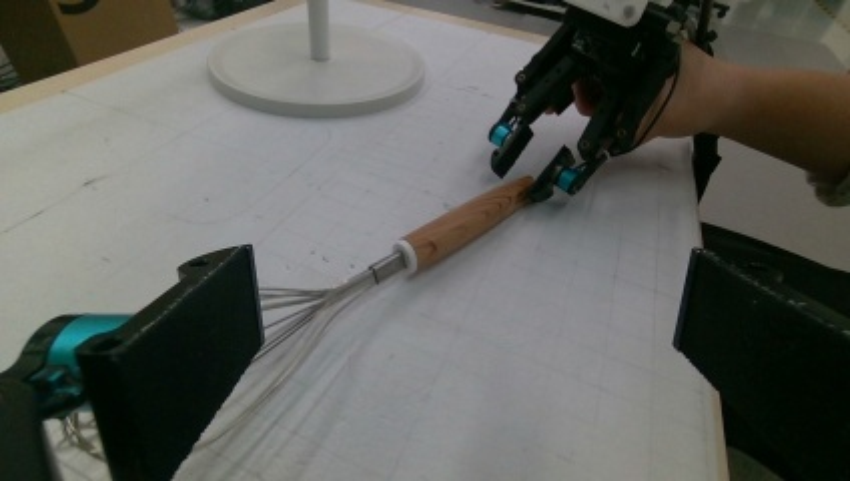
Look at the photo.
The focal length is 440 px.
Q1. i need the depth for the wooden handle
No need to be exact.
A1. Around 25 cm.

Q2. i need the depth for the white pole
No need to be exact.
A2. Around 42 cm.

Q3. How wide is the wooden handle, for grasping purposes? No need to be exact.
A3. Around 2 cm.

